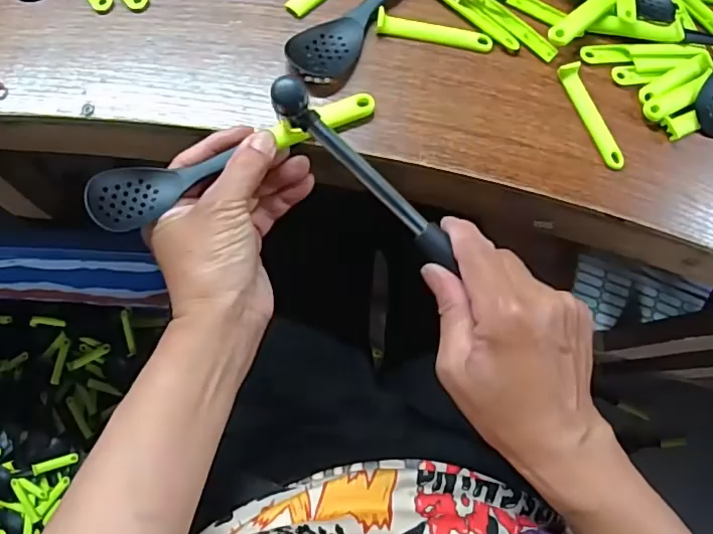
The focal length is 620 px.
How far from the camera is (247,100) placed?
374mm

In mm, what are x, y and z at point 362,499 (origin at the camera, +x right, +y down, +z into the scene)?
(4, 132, 335)

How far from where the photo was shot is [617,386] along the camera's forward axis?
1116 millimetres

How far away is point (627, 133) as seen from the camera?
396 millimetres

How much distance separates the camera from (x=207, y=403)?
0.33 metres

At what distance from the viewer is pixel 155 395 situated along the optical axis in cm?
30.9

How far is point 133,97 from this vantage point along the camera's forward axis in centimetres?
37.2

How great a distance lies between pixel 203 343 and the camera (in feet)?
1.04

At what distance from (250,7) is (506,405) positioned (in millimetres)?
302

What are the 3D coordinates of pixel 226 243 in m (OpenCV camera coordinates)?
(-0.069, -0.014, 0.326)

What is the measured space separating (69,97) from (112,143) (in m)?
0.04

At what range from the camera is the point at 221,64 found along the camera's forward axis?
38.1cm

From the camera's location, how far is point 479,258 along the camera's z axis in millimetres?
309

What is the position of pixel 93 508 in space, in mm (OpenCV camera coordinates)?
(-142, 123, 289)
